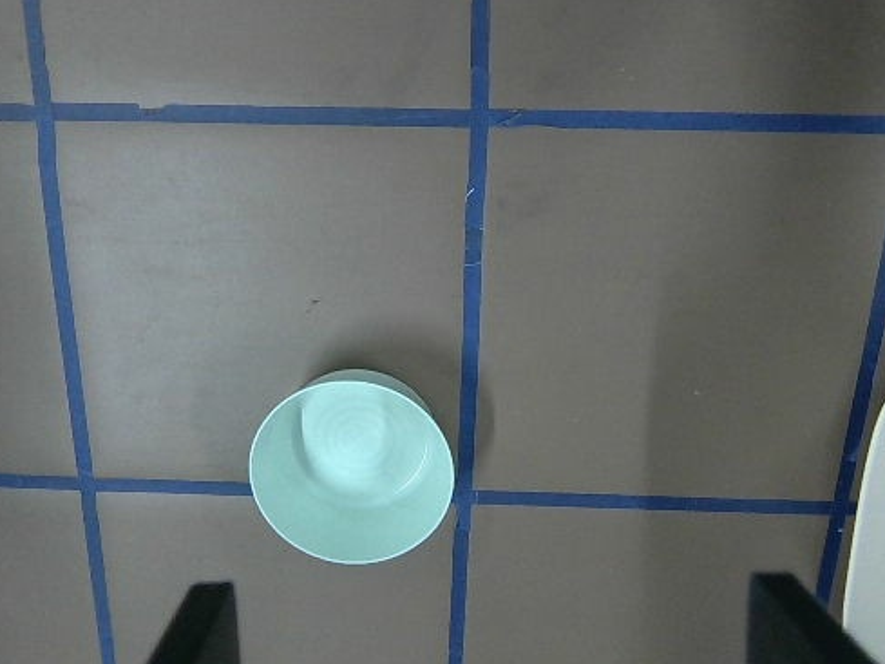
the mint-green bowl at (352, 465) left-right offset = Left: 6.1 cm
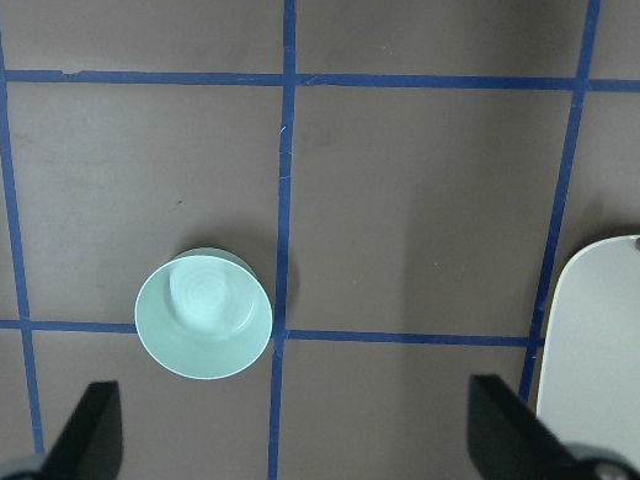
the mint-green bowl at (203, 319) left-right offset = Left: 5.7 cm
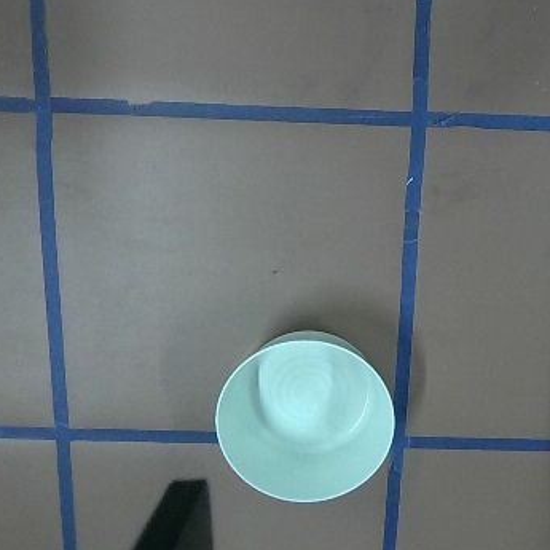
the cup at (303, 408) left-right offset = Left: 6.7 cm
